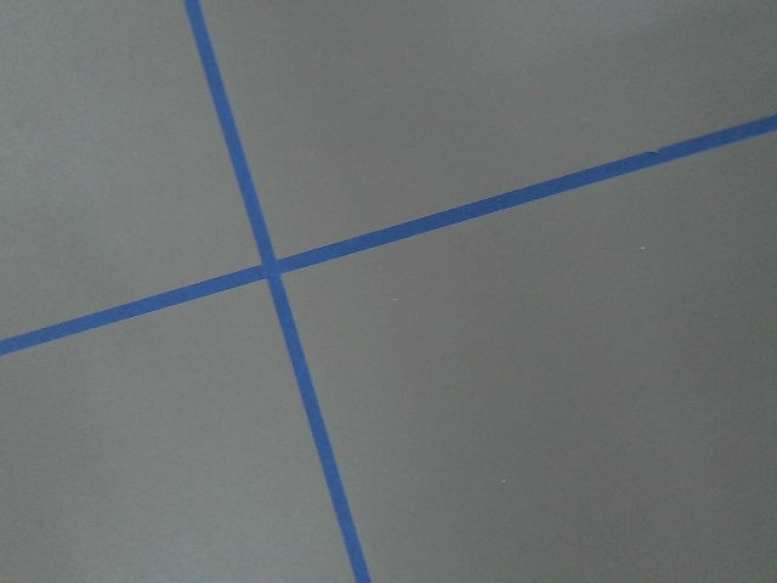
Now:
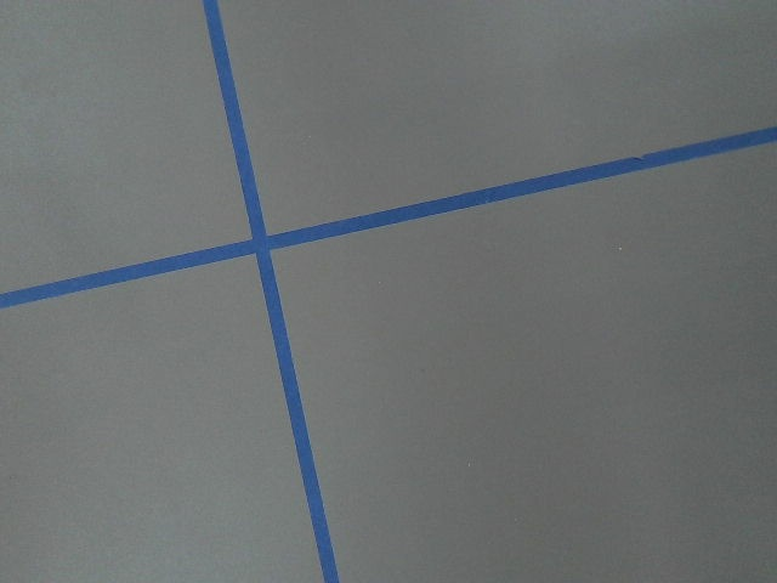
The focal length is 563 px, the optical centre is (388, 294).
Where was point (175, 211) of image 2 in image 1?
[181, 242]
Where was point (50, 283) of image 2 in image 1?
[61, 323]
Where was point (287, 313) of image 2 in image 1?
[303, 338]
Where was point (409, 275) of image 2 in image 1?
[425, 289]
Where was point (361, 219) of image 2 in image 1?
[371, 235]
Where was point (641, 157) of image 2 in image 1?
[658, 150]
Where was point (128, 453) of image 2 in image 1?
[153, 489]
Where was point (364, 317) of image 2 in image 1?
[382, 336]
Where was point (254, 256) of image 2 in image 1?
[265, 282]
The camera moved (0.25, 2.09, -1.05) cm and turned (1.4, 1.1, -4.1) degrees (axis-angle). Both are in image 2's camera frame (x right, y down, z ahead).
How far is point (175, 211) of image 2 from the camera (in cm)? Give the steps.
Same point in image 1: (181, 242)
Lens distortion: small
Without the rotation = (181, 242) rotated by (-1.4, -1.1, 4.1) degrees = (173, 240)
Shift in y = 240 - 211 = 29 px
Pixels from centre = 240 - 294 = -54 px
Depth = (focal length * move down - pixels from centre * move ahead) / shift = (563 * 2.09 - (-54) * (-1.05)) / 29 = (1176.67 - 56.7) / 29 = 1119.97 / 29 = 38.6 cm
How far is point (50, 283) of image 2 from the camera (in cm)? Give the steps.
Same point in image 1: (61, 323)
Lens distortion: small
Without the rotation = (61, 323) rotated by (-1.4, -1.1, 4.1) degrees = (44, 313)
Shift in y = 313 - 283 = 30 px
Pixels from centre = 313 - 294 = 19 px
Depth = (focal length * move down - pixels from centre * move ahead) / shift = (563 * 2.09 - 19 * (-1.05)) / 30 = (1176.67 - (-19.95)) / 30 = 1196.62 / 30 = 39.9 cm
